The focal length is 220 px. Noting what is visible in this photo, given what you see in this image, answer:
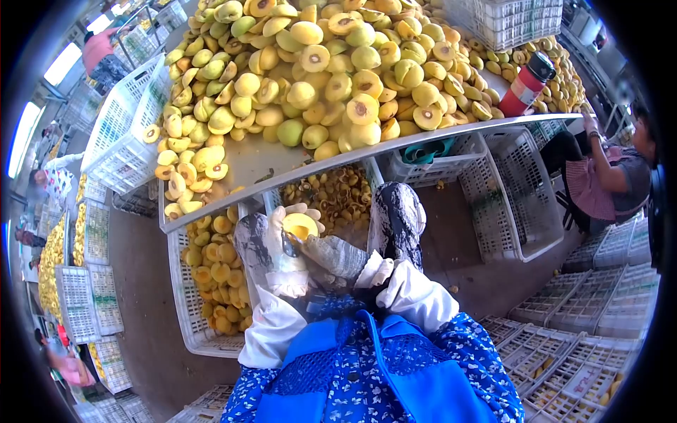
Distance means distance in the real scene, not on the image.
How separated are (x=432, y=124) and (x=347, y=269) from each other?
362 millimetres

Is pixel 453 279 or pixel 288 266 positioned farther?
pixel 453 279

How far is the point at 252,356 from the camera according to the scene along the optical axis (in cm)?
27.6

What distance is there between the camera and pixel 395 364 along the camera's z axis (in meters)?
0.207

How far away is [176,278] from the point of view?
605 millimetres

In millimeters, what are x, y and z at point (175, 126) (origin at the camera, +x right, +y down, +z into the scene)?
(-415, -241, 407)

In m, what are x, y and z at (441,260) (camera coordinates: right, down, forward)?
(0.434, 0.170, 0.805)

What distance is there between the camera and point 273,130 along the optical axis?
1.627 feet

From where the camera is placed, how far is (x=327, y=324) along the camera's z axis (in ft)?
0.904

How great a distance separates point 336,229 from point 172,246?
2.008 feet

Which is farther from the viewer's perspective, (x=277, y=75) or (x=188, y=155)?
(x=188, y=155)

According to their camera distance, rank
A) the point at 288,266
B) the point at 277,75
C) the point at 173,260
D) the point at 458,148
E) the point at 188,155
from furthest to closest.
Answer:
the point at 458,148, the point at 173,260, the point at 188,155, the point at 277,75, the point at 288,266

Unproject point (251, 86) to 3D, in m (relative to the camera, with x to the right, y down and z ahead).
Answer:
(-0.194, -0.302, 0.398)

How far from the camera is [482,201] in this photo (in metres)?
0.761

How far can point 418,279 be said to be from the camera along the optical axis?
0.336m

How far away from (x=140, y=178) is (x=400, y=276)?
98.3 centimetres

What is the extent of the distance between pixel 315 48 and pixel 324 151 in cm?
23.4

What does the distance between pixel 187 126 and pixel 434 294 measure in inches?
27.05

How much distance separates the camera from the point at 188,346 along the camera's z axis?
54.1 cm

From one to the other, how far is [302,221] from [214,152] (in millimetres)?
340

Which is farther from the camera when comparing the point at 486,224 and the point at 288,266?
the point at 486,224

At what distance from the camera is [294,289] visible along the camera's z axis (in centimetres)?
32.7

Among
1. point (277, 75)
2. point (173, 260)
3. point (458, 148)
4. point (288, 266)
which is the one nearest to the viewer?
point (288, 266)
